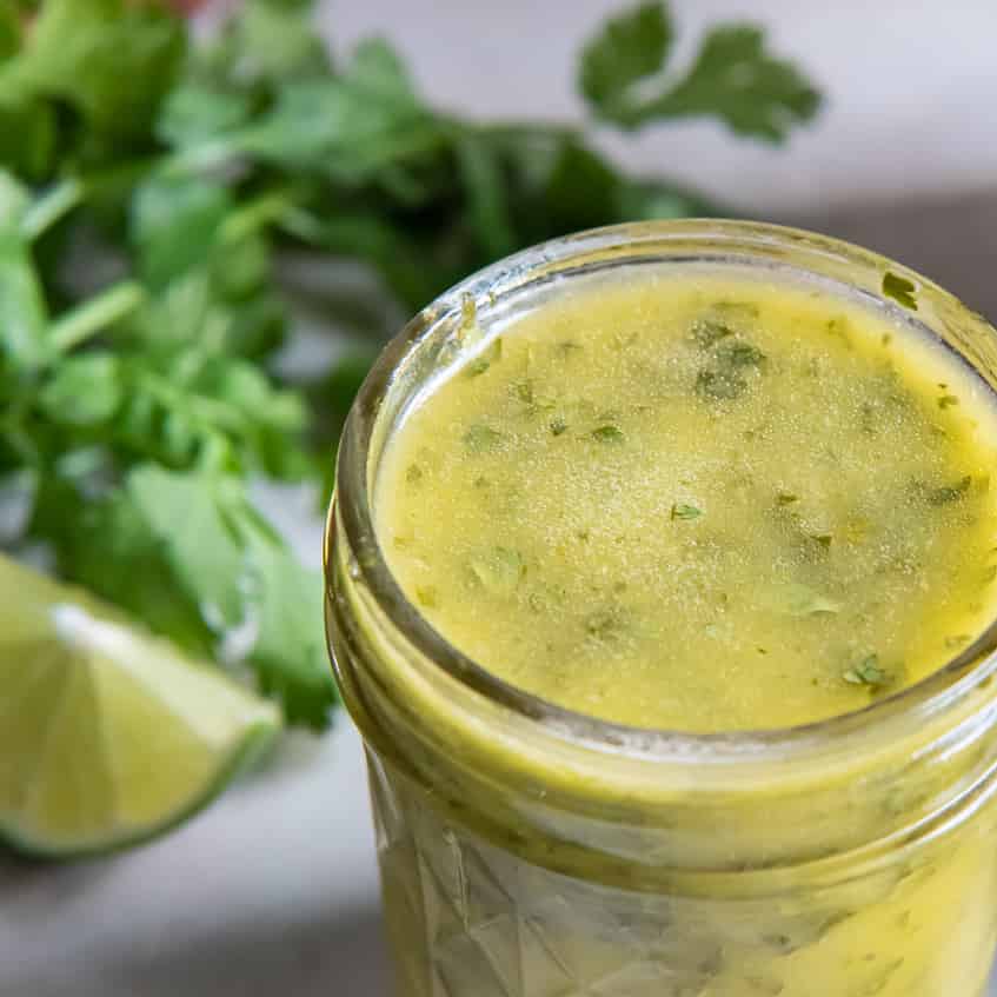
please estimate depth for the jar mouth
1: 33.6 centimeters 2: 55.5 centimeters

1

